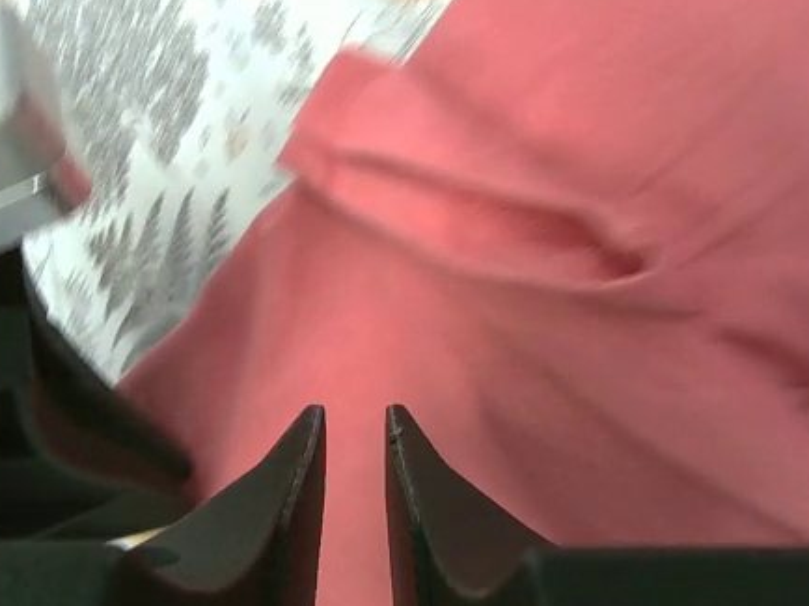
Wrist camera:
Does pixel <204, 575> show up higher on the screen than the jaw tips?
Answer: no
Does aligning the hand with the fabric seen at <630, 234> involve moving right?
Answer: yes
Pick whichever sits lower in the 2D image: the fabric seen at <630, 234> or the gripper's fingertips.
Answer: the gripper's fingertips
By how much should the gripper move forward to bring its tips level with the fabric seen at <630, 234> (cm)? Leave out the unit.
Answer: 4.5
